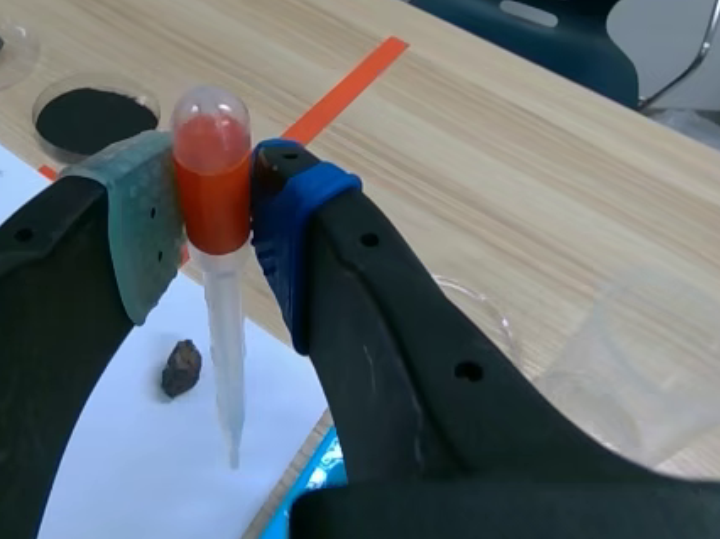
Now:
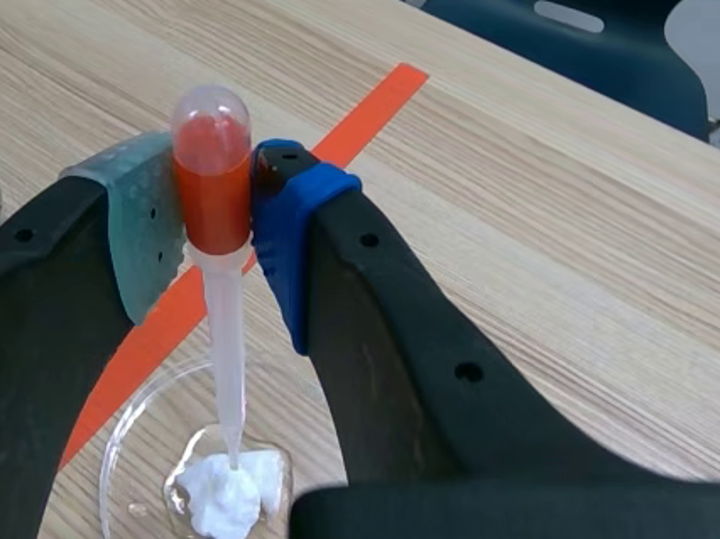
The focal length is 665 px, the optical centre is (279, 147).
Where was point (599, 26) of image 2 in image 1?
[553, 21]
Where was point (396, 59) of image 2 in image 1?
[388, 34]
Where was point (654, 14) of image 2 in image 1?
[598, 11]
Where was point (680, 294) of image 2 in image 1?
[557, 172]
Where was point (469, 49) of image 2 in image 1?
[436, 28]
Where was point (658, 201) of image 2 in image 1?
[552, 122]
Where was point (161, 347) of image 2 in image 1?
hidden
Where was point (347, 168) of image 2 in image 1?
[357, 97]
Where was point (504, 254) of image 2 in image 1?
[452, 147]
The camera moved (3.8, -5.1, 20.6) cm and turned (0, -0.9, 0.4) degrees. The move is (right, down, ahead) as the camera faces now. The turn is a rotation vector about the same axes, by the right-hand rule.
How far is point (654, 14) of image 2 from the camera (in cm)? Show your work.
In image 1: (598, 11)
Lens distortion: small
Without the rotation = (598, 11) rotated by (0, 0.9, -0.4) degrees = (610, 8)
Parallax in x = 610 - 654 = -44 px
Pixels from centre = 610 - 279 = 331 px
Depth = (focal length * move right - pixels from centre * move ahead) / parallax = (665 * 3.8 - 331 * 20.6) / (-44) = (2527 - 6818.6) / (-44) = -4291.6 / (-44) = 97.5 cm
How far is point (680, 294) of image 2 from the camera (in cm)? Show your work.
In image 1: (557, 172)
Lens distortion: small
Without the rotation = (557, 172) rotated by (0, 0.9, -0.4) degrees = (570, 170)
Parallax in y = 170 - 294 = -124 px
Pixels from centre = 170 - 147 = 23 px
Depth = (focal length * move down - pixels from centre * move ahead) / parallax = (665 * (-5.1) - 23 * 20.6) / (-124) = (-3391.5 - 473.8) / (-124) = -3865.3 / (-124) = 31.2 cm
